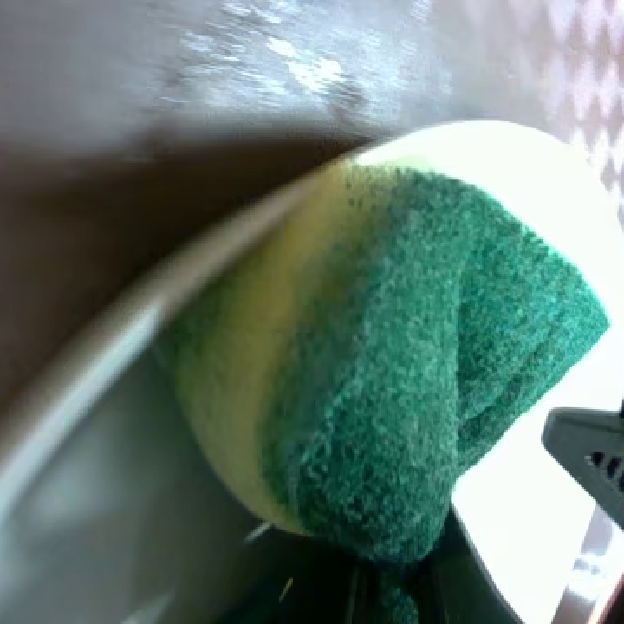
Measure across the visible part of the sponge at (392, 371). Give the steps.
Actual size ≈ 4.7 cm
Endpoints: (247, 255), (488, 448)
Size in the image = √((488 - 247)² + (448 - 255)²) = 309 px
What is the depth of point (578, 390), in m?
0.181
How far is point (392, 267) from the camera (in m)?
0.073
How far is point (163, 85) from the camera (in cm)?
6.7
